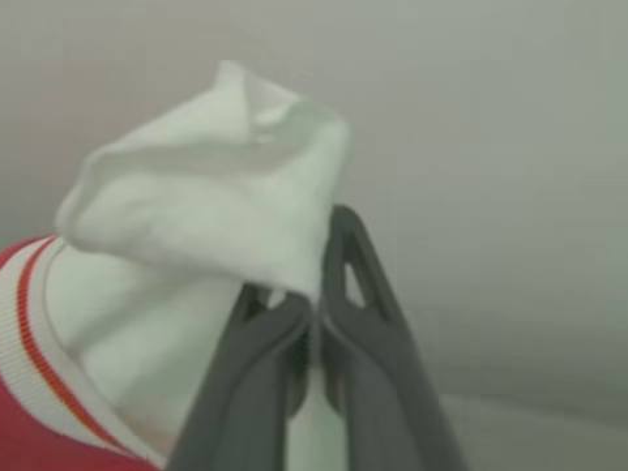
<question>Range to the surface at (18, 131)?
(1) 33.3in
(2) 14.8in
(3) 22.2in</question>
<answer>(2) 14.8in</answer>
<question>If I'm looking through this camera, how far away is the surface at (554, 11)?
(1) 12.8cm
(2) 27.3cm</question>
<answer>(2) 27.3cm</answer>
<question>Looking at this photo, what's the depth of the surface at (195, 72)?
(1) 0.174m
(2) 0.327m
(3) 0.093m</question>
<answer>(2) 0.327m</answer>
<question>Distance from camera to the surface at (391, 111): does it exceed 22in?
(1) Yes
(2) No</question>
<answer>(2) No</answer>
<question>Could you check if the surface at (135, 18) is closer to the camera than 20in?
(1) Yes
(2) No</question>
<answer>(1) Yes</answer>
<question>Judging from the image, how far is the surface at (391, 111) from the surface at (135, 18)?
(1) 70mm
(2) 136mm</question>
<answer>(2) 136mm</answer>
